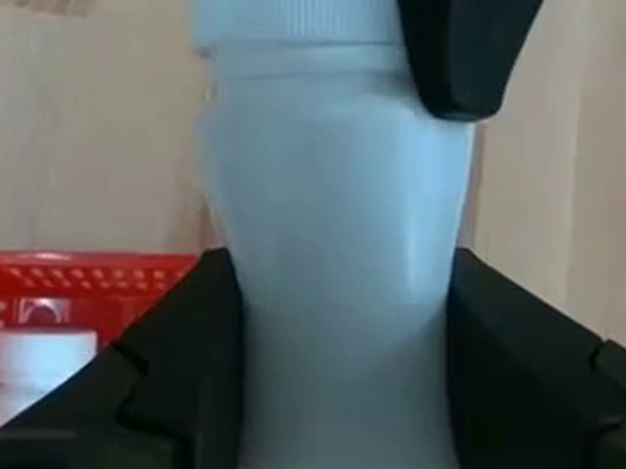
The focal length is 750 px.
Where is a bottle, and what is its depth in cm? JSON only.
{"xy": [334, 164], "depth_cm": 8.7}
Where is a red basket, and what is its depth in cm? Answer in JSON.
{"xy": [5, 290], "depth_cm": 26.4}
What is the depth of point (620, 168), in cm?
34.4
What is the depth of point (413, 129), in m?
0.087
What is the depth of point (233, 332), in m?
0.084
